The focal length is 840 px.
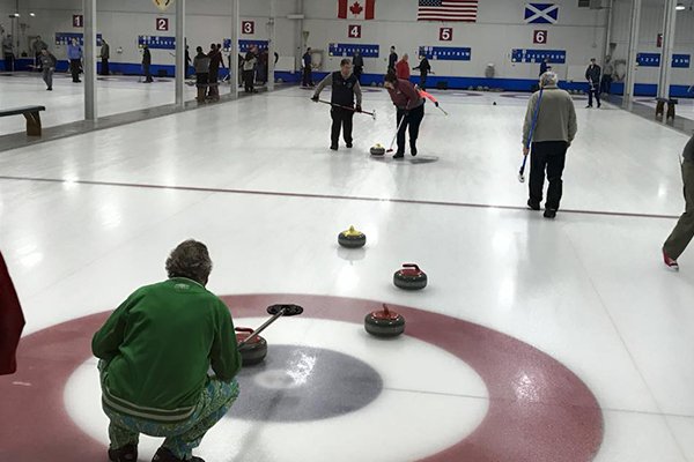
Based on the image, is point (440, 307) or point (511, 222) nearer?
point (440, 307)

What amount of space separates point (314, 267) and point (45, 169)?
20.1ft

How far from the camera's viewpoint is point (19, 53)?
142ft

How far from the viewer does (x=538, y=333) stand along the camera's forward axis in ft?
18.3

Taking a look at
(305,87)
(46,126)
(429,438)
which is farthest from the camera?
(305,87)

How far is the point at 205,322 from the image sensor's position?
3238 millimetres

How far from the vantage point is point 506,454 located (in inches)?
149

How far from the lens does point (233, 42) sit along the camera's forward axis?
28344mm

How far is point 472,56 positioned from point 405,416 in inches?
1464

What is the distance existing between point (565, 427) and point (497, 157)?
36.9ft

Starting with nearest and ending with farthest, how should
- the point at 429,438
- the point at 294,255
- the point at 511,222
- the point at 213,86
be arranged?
the point at 429,438, the point at 294,255, the point at 511,222, the point at 213,86

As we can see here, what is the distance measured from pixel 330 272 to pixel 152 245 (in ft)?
5.73

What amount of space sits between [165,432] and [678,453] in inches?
92.4

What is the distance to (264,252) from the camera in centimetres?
751

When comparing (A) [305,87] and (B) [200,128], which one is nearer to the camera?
(B) [200,128]

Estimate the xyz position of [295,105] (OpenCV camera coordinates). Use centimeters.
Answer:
(-158, -385, 2580)

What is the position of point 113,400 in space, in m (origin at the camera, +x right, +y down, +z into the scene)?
(-0.90, 0.65, 3.24)

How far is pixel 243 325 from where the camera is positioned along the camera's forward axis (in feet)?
17.9

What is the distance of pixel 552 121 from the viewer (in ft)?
30.0

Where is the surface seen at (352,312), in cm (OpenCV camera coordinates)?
(4, 57, 589)

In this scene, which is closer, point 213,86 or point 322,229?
point 322,229

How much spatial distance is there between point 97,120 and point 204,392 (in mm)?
16102

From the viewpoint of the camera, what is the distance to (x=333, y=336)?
5.33 meters
